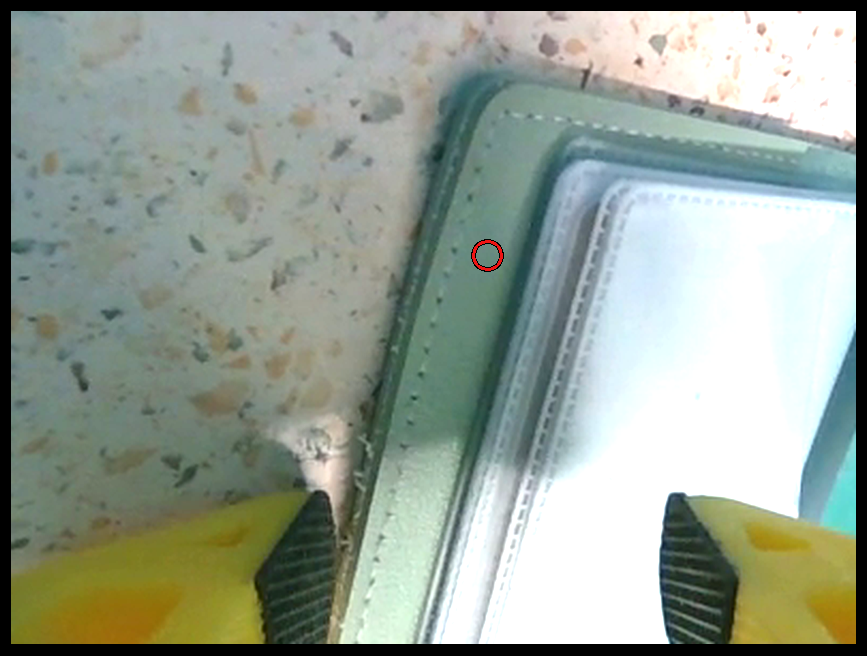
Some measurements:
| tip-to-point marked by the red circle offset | Left 0 cm, up 3 cm, forward 1 cm |
